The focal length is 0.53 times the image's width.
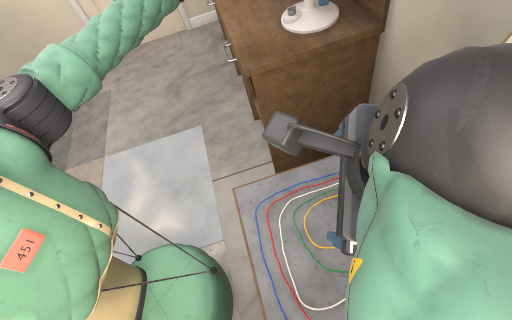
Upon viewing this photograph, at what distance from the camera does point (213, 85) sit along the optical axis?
7.351 feet

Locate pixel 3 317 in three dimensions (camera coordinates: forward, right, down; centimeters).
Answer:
(45.1, -40.8, 25.4)

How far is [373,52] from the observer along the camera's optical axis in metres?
1.019

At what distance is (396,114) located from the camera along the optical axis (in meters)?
0.118

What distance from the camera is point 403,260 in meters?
0.094

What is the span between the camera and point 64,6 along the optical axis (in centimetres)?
243.0

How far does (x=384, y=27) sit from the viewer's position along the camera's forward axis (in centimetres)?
93.7

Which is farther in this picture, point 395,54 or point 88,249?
point 395,54

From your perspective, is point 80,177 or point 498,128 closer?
point 498,128

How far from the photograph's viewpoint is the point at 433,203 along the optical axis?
0.100 metres

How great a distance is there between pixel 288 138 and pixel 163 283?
3.918ft

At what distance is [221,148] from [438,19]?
135.5 centimetres

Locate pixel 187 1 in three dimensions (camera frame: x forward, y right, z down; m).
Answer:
(2.646, -0.649, -1.501)

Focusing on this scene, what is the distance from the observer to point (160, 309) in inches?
44.16

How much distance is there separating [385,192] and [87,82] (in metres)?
0.712

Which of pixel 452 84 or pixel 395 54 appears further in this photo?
pixel 395 54

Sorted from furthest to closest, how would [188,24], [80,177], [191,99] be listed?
[188,24] > [191,99] > [80,177]

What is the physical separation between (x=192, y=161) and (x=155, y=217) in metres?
0.416

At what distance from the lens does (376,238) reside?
109mm

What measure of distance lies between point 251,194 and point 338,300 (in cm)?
28.9

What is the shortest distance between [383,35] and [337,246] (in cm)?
92.8

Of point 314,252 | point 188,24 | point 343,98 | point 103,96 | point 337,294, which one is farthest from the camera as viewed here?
point 188,24

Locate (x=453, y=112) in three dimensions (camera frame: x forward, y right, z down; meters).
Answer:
(0.100, 0.070, -0.017)
